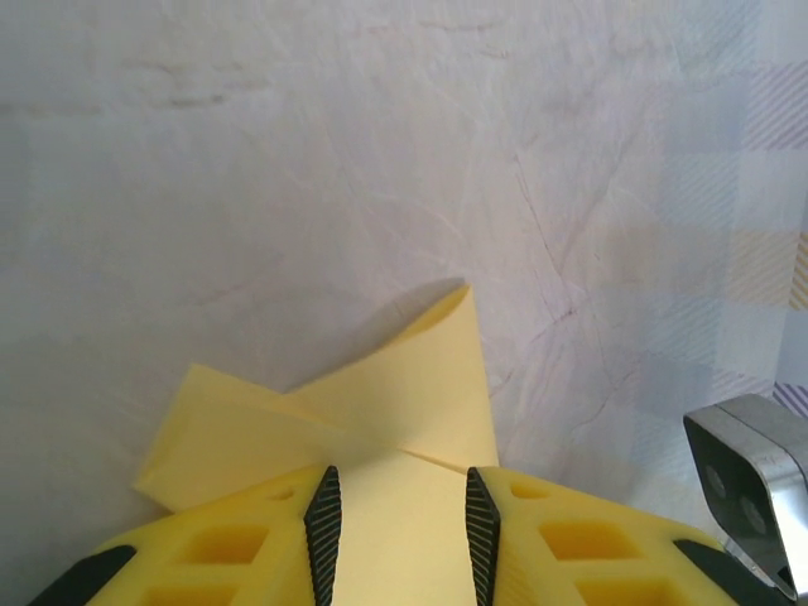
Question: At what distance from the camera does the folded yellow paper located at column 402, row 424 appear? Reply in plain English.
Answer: It's 4 inches away.

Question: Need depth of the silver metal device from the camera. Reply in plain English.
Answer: The depth is 5 inches.

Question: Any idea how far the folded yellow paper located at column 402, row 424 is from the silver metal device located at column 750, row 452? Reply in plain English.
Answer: Estimated: 4 inches.

